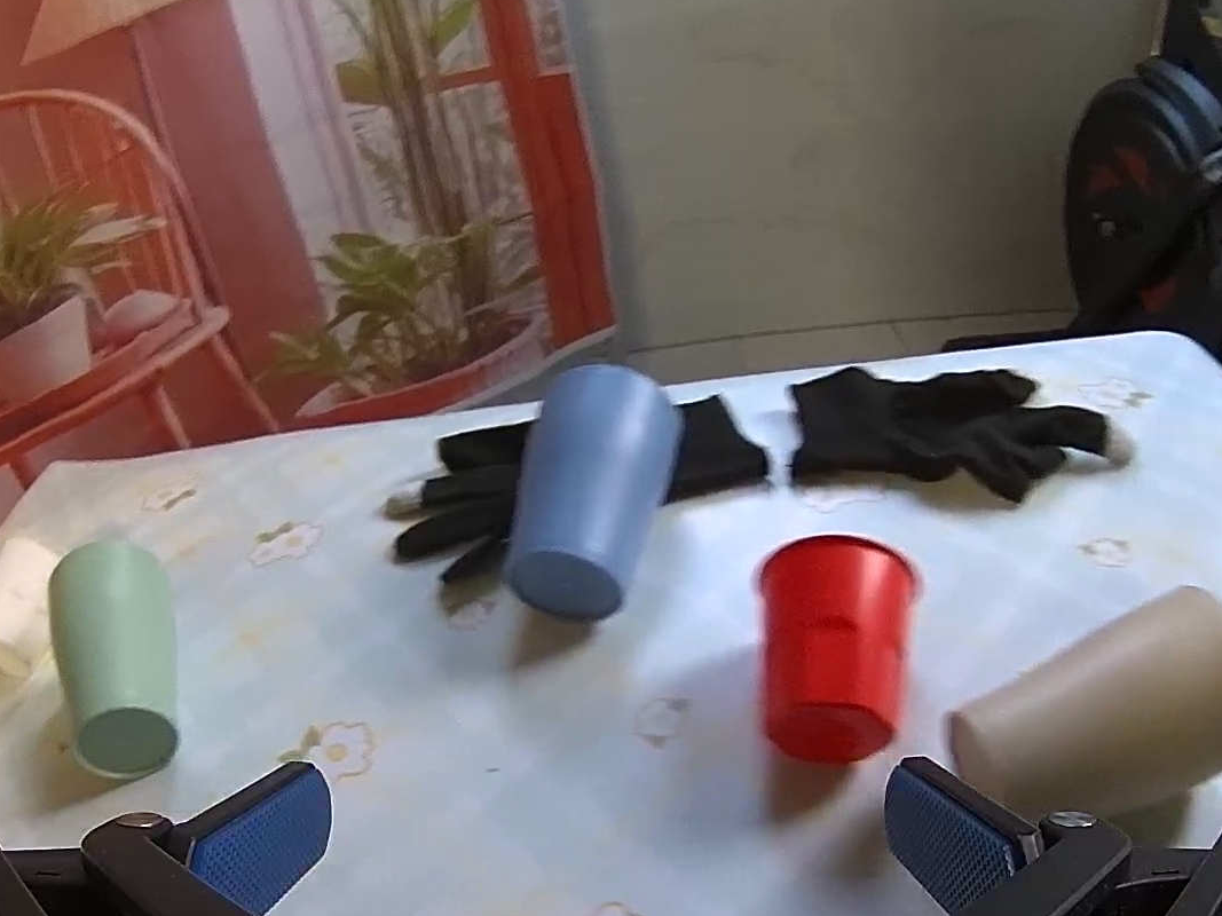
Interpolating halfway from the white cup at (7, 620) toward the blue cup at (591, 499), is the new point to the left or right of where you started?

right

To shift the view from the red cup at (837, 642) toward the beige cup at (1118, 700), should the camera pan left or right?

right

If the image is cropped to the columns between its left edge and the red cup at (837, 642)'s center, is the white cup at (7, 620)'s center inside the crop?

yes

Which side of the blue cup at (591, 499) would I tap, left or right as seen in the image, to move it closer to the beige cup at (1118, 700)?

left

Sweeping a ruler's edge bottom-to-top across the picture, which object does it meet first, the red cup at (837, 642) or the black gloves?

the red cup

If a portrait-mode effect kept the foreground crisp and blurred the background, which of the black gloves or the red cup at (837, 642) would end up sharper?

the red cup

